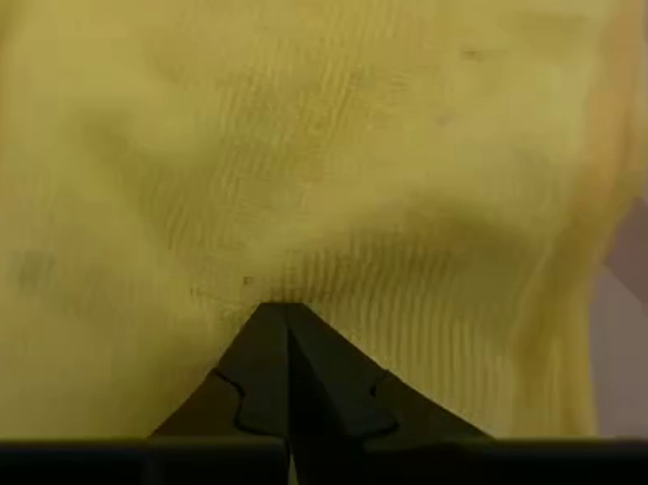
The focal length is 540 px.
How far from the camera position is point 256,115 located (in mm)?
110

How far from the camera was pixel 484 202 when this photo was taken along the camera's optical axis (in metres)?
0.107

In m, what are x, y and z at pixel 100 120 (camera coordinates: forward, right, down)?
(0.104, -0.046, -0.025)

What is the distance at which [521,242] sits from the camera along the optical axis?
0.355ft

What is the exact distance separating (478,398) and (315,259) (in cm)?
4.0

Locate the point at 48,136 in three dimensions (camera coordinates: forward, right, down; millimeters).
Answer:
(102, -56, -22)

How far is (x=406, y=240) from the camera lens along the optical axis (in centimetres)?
10.6

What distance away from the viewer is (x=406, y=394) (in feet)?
0.236

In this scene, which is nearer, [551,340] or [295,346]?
[295,346]

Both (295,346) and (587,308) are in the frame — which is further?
(587,308)

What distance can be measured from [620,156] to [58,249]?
11.3 centimetres

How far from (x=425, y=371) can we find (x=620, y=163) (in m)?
0.057

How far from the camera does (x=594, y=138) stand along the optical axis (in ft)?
0.372

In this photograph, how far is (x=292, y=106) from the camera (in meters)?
0.112

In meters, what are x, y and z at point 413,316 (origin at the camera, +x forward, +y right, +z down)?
(0.107, 0.017, 0.014)

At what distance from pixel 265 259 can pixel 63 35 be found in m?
0.064

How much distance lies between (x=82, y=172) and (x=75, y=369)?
3.9 centimetres

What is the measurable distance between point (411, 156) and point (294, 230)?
2.8 centimetres

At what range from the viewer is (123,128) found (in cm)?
10.5

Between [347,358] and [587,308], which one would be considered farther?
[587,308]

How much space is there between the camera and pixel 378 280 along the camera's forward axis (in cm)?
10.6
